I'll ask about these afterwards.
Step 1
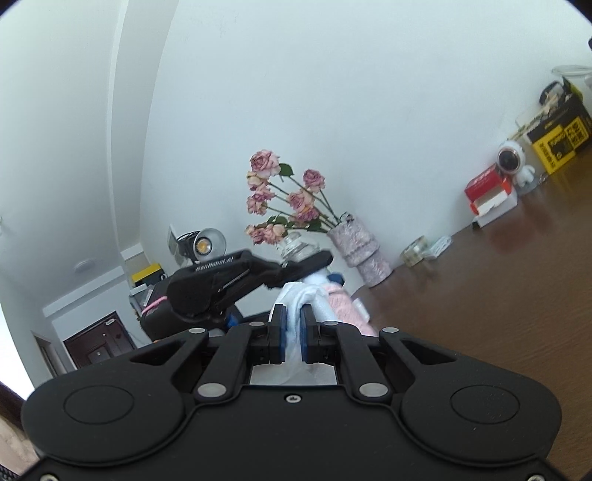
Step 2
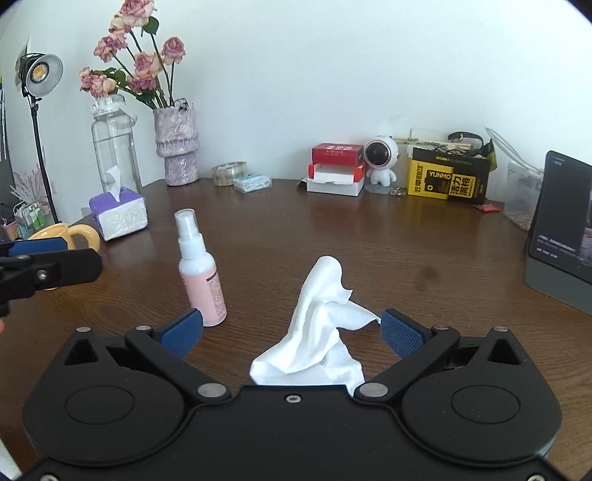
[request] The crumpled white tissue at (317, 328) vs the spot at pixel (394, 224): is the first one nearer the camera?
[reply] yes
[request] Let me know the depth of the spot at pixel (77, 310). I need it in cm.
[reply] 26.8 cm
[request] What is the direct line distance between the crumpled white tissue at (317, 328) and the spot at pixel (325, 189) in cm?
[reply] 42.1 cm
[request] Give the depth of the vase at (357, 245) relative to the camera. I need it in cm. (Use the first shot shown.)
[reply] 84.5 cm
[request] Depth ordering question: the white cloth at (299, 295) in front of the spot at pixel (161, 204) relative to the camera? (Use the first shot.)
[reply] yes
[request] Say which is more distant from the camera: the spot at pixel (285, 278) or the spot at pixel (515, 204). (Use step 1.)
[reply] the spot at pixel (515, 204)
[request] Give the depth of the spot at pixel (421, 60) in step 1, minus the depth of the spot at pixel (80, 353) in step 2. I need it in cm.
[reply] 49.2 cm
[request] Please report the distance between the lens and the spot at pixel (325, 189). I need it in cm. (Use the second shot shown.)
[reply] 58.7 cm
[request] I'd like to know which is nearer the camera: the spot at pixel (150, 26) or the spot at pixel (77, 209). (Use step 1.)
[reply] the spot at pixel (150, 26)
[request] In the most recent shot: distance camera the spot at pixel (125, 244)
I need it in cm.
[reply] 42.6 cm
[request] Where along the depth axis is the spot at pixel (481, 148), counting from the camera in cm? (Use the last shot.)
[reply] 49.0 cm
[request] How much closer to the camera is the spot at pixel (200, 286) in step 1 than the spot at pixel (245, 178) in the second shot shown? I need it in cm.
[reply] 42.0 cm
